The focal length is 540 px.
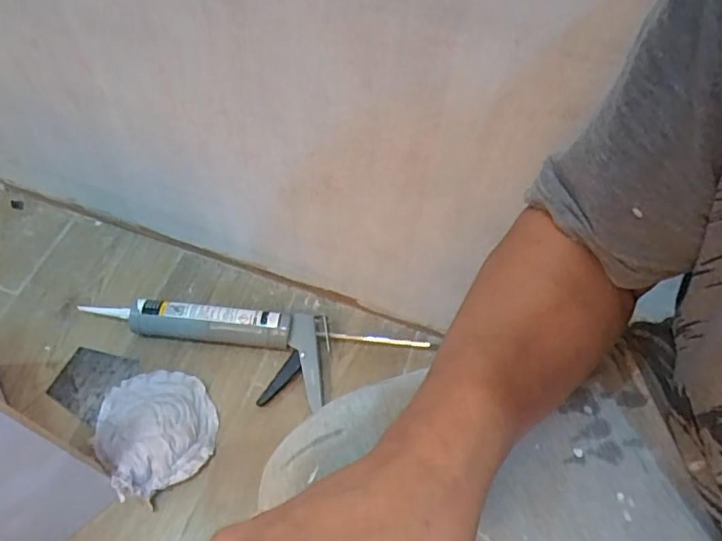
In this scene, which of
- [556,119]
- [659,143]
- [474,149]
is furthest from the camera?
[474,149]

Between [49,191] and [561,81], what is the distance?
0.805 m

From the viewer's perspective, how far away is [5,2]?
547 millimetres

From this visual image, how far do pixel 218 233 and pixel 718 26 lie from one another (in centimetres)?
69.0

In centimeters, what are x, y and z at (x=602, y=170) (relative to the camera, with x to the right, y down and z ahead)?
(12.7, -5.3, 29.1)

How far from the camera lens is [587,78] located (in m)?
0.415

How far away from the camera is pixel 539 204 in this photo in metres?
0.348

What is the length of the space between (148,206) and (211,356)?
0.811 ft

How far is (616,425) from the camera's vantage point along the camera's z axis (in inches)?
13.60

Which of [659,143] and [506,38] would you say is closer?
[659,143]

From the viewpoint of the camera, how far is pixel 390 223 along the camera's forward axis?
0.656 meters

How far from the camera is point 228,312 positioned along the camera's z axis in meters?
0.787

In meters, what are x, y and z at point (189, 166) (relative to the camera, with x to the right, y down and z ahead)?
(-0.223, -0.135, 0.694)

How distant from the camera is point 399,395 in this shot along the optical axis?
12.92 inches

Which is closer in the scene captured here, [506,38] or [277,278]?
[506,38]

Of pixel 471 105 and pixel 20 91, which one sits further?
pixel 20 91

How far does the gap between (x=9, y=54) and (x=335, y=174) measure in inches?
16.20

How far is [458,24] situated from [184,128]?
1.165ft

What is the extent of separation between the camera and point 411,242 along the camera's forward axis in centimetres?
67.4

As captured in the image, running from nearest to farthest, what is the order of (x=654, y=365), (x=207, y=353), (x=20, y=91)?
(x=654, y=365), (x=20, y=91), (x=207, y=353)

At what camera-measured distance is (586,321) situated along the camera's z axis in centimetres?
30.9

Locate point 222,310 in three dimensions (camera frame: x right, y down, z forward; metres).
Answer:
(-0.204, 0.060, 0.788)

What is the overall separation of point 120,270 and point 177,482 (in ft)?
1.223
